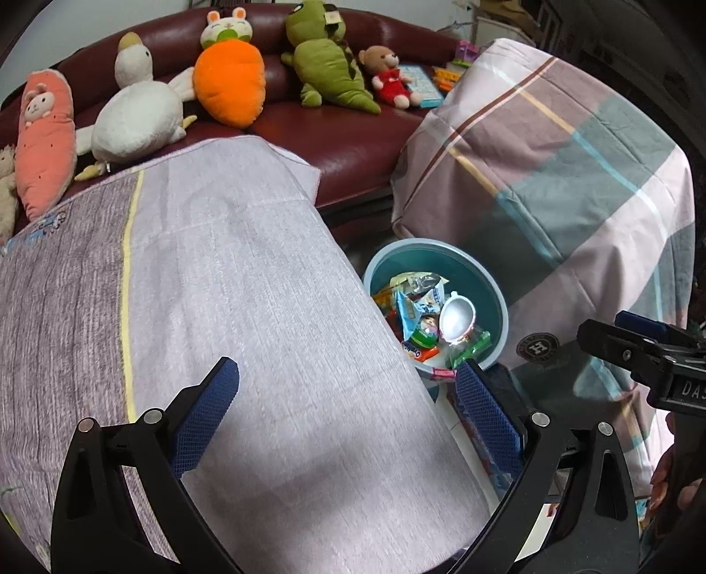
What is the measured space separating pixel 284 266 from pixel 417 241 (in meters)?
0.24

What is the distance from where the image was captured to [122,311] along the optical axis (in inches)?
8.90

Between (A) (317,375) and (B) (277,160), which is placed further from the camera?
(B) (277,160)

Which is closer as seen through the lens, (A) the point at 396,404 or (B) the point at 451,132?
(A) the point at 396,404

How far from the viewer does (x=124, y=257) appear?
263 millimetres

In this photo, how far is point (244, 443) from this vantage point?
18.0 cm

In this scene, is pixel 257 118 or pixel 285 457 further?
pixel 257 118

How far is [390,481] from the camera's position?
7.00 inches

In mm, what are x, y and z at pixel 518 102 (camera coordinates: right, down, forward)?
(315, -337, 333)

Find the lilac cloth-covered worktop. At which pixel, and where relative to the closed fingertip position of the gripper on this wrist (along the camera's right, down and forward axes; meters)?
(247, 309), offset (-0.096, -0.013, 0.122)

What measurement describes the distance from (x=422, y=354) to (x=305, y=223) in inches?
9.57

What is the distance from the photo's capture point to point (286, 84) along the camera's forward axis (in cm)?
75.9

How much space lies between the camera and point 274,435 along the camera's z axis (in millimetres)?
189

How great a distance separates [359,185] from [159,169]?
1.484 feet

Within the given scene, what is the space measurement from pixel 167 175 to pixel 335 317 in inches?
15.06

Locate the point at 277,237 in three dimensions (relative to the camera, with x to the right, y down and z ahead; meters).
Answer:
(-0.079, -0.058, 0.307)

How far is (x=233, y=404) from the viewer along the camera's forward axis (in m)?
0.20

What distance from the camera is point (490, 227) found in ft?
1.34
